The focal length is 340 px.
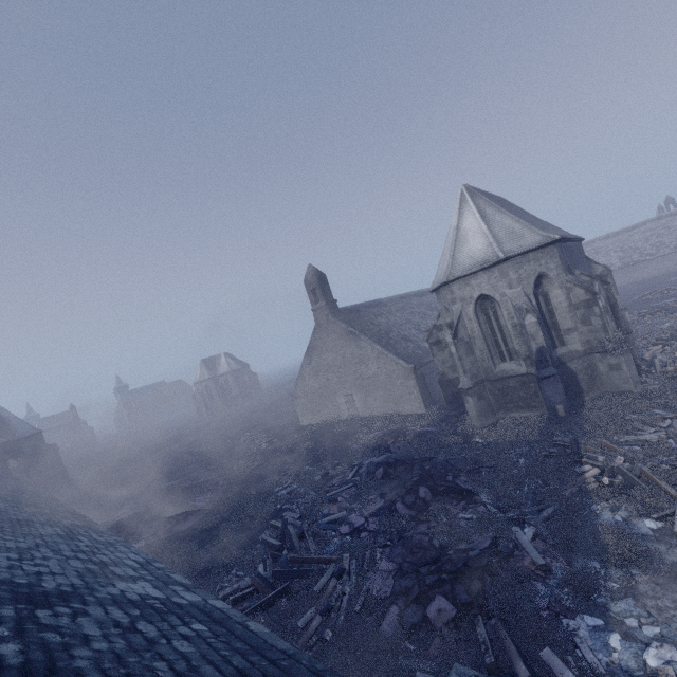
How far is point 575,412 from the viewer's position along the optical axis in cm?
1512

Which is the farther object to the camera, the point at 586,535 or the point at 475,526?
the point at 475,526

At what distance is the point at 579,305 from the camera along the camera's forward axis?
1533 centimetres

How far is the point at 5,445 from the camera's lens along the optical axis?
3553 centimetres

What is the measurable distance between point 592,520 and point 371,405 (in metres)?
18.1

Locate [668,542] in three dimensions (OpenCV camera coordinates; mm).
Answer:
(7248, 4479, 7445)

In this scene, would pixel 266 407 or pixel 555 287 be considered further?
pixel 266 407

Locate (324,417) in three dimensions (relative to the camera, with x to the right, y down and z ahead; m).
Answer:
(-1.27, 7.00, 30.06)

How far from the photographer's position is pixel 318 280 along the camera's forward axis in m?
27.5

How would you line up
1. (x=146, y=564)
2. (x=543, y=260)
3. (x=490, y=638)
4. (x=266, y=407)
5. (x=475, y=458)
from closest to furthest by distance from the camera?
(x=490, y=638)
(x=146, y=564)
(x=475, y=458)
(x=543, y=260)
(x=266, y=407)

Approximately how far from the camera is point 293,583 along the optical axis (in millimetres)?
9422

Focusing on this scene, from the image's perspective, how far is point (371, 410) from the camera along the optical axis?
2642cm

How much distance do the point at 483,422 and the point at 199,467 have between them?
2394cm

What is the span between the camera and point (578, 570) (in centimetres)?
729

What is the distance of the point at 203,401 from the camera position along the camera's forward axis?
72.8m

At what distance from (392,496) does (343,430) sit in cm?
1330

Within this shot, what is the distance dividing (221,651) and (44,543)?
5.94m

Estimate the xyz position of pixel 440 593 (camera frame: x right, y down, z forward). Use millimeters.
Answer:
(2199, 5504, 7293)

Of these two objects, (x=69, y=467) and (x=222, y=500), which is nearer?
(x=222, y=500)

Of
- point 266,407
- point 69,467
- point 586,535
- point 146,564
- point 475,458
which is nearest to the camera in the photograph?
point 146,564

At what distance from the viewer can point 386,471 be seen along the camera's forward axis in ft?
47.8

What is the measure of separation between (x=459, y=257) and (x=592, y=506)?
1166 cm

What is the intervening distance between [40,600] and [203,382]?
7454cm
